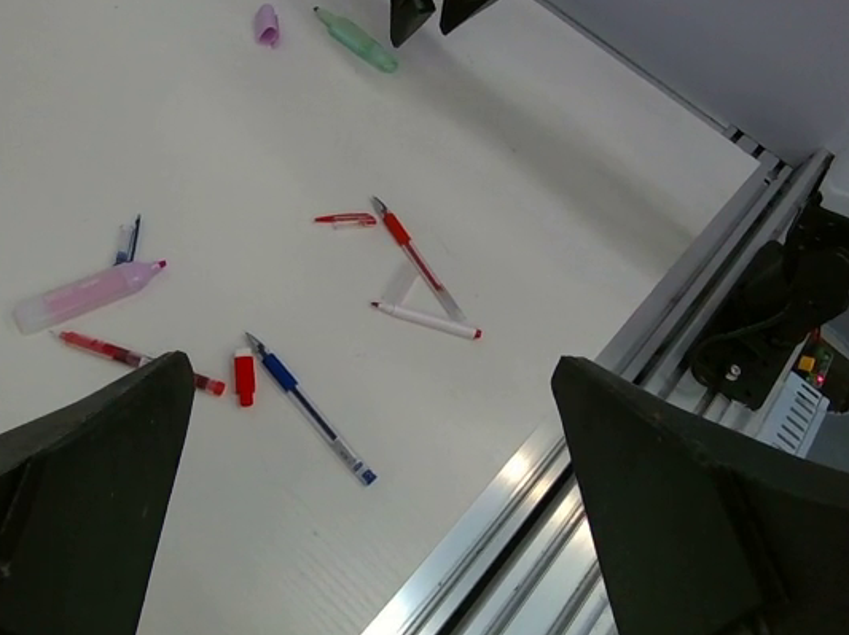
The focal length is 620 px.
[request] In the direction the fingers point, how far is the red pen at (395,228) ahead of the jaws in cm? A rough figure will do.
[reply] about 30 centimeters
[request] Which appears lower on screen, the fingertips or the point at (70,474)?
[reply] the point at (70,474)
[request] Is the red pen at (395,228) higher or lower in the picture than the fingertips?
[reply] higher
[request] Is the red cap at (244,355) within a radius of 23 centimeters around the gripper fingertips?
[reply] no
